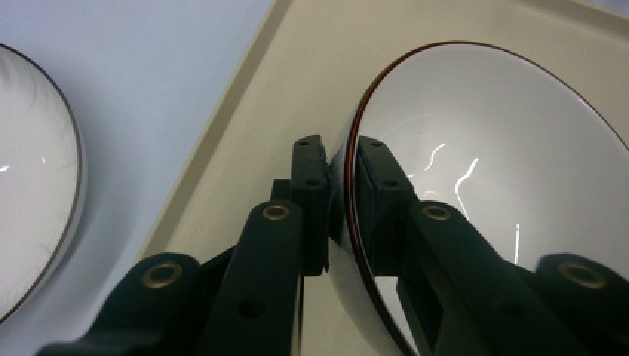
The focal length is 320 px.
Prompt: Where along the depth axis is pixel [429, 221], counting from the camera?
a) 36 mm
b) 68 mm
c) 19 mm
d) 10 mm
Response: b)

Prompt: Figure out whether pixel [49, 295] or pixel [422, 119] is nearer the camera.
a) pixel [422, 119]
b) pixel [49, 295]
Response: a)

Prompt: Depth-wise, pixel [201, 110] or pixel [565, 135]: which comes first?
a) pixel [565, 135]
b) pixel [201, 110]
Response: a)

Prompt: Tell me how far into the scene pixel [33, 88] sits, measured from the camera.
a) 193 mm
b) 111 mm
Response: a)

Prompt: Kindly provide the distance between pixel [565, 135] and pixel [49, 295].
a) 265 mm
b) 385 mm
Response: a)

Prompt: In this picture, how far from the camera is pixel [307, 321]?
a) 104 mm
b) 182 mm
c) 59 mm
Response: b)

